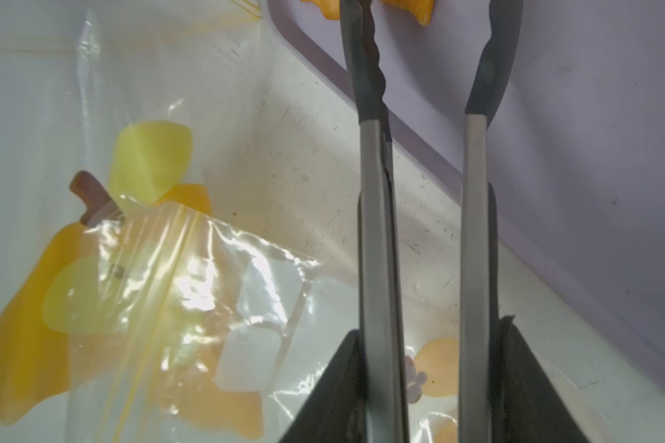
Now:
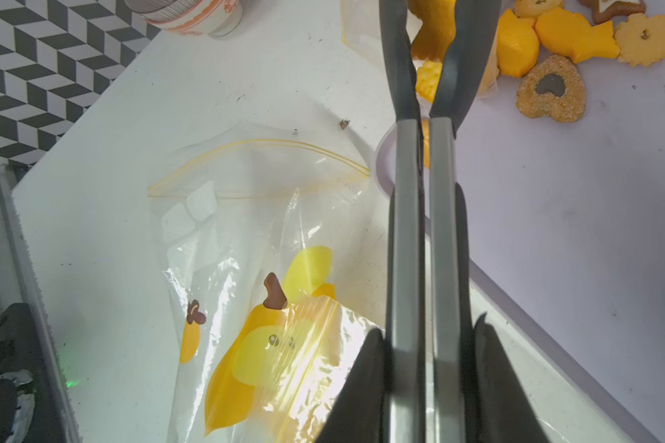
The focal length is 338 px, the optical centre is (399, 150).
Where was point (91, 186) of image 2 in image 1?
out of view
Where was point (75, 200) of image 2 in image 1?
out of view
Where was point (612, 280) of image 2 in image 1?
[611, 156]
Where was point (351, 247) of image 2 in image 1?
[238, 129]
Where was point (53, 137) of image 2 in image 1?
out of view
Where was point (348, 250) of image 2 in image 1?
[233, 133]
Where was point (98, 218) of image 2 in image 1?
out of view
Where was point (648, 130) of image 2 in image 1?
out of view
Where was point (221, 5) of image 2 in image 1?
out of view
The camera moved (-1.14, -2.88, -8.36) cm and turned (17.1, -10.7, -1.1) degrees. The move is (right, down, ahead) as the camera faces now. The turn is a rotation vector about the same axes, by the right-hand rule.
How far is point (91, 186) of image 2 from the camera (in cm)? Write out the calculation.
Match in image 1: out of view, so can't triangulate
Depth ≈ 37.3 cm
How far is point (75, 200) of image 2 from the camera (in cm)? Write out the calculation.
Match in image 1: out of view, so can't triangulate
Depth ≈ 37.2 cm
